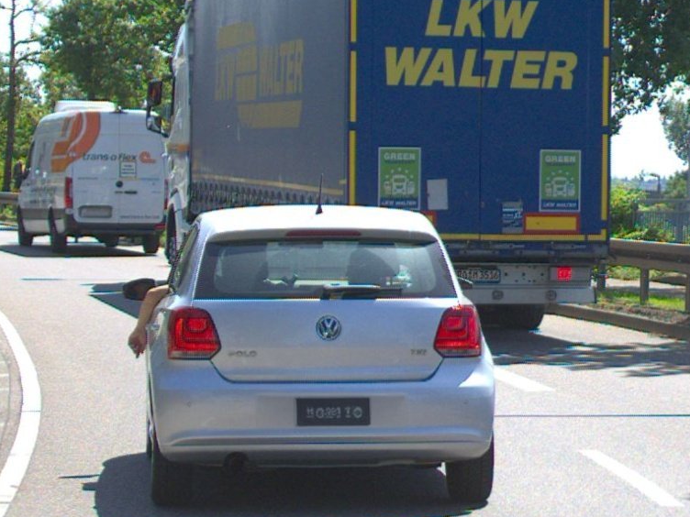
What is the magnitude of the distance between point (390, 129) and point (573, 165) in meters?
1.83

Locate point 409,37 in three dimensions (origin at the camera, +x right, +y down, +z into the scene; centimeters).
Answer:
(60, -205, 2926)

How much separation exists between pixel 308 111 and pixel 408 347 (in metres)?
19.5

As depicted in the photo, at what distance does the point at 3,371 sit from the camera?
2472cm

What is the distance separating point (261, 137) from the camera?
3848 centimetres

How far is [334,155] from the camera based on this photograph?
31929 mm

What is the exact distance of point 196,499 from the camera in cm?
1483

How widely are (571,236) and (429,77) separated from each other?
2.00 metres

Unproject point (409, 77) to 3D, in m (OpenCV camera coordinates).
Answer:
(0.60, -1.67, 29.27)

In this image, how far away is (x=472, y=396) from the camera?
47.9 feet

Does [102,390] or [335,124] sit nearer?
[102,390]

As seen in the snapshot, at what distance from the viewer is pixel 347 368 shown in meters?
14.5

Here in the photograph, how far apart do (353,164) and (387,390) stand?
16.5 m

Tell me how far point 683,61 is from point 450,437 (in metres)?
25.9

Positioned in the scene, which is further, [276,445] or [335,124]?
[335,124]

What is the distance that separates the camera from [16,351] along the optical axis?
1079 inches

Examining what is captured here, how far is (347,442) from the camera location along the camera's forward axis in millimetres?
14391

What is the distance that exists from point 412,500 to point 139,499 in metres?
1.34

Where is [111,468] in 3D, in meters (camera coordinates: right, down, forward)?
(-1.25, 1.12, 16.99)

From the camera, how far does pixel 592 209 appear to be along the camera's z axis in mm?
29609

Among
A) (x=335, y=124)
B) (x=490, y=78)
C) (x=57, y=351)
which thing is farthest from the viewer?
(x=335, y=124)

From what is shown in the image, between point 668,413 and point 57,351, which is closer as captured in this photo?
point 668,413

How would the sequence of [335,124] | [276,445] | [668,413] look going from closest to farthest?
[276,445] < [668,413] < [335,124]
